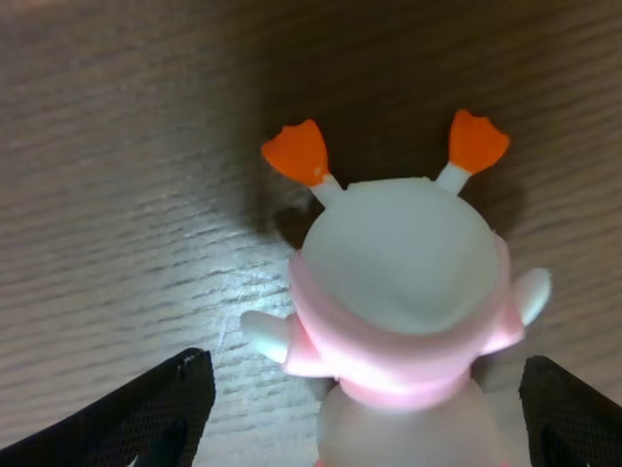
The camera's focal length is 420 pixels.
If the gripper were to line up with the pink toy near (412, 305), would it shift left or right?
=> Right
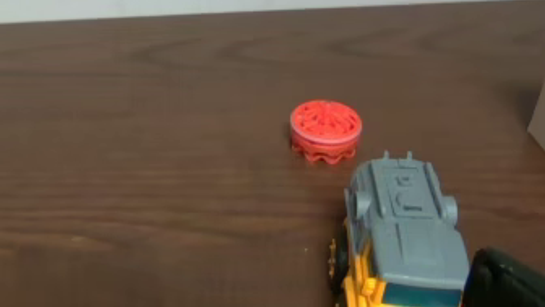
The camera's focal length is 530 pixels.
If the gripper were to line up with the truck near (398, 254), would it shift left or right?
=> Right
